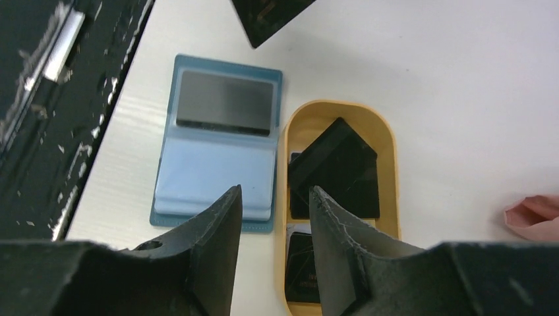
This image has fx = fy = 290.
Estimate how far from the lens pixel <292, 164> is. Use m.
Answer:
0.256
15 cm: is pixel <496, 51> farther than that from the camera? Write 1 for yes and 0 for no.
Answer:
1
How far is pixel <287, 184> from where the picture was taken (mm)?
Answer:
231
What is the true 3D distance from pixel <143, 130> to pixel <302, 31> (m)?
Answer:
0.194
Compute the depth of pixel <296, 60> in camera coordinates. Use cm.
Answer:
29.9
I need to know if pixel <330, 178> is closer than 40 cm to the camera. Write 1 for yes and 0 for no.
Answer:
1
